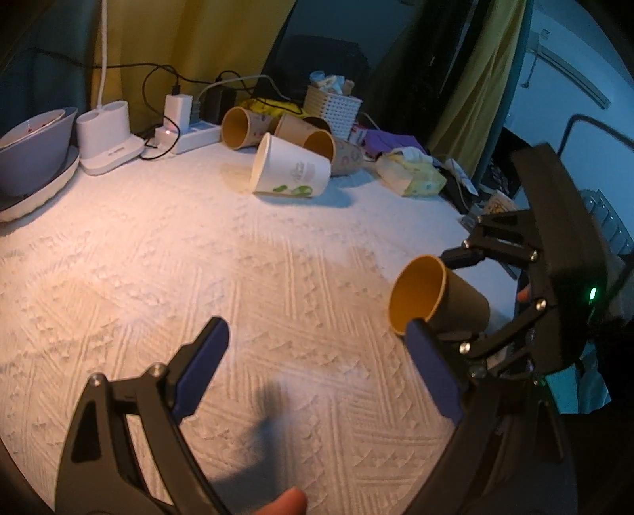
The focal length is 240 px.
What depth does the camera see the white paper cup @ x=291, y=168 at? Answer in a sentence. The camera is separated from the white paper cup @ x=291, y=168 by 25.1cm.
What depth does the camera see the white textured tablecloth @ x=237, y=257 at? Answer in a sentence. The camera is separated from the white textured tablecloth @ x=237, y=257 by 19.9cm.
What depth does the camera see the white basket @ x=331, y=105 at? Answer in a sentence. The camera is separated from the white basket @ x=331, y=105 by 43.3cm.
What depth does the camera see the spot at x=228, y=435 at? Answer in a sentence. The camera is separated from the spot at x=228, y=435 by 10.1cm.
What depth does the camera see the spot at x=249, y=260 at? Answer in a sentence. The camera is separated from the spot at x=249, y=260 by 20.0cm.
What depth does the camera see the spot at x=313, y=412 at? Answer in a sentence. The camera is separated from the spot at x=313, y=412 by 12.7cm.
